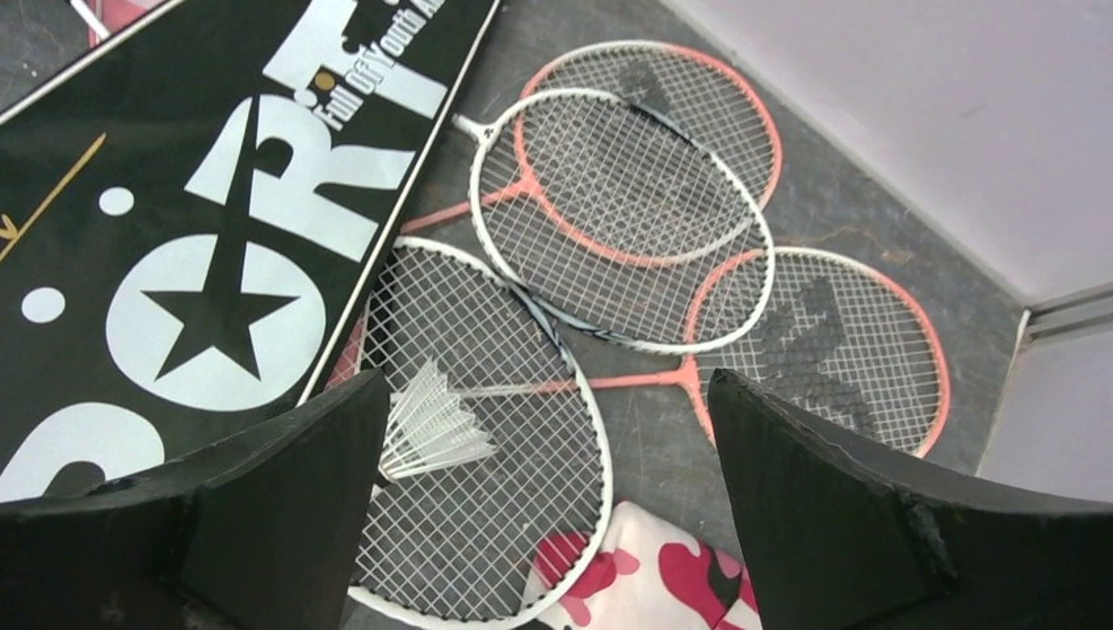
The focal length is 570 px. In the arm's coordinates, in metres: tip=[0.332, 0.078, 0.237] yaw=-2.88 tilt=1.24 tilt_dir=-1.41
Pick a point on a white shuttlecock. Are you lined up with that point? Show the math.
White shuttlecock: pixel (435, 436)
Where the gripper would land if lowered straight down: (468, 445)
Gap right in the image ~ -0.018 m
Gap up in the image ~ 0.004 m
Image right, in the arm's axes = (cos(yaw), sin(yaw)) = (cos(-2.88), sin(-2.88)) = (-0.966, -0.259)
Image up, in the arm's axes = (-sin(yaw), cos(yaw)) = (0.259, -0.966)
Move = gap right * image right + gap up * image up = -0.018 * (-0.966, -0.259) + 0.004 * (0.259, -0.966) = (0.018, 0.001) m
New position = tip + move = (0.332, 0.078) + (0.018, 0.001) = (0.350, 0.079) m
Distance to move = sqrt(0.018**2 + 0.001**2) = 0.018 m
Lined up (within 0.02 m)? 0.018 < 0.02, so yes
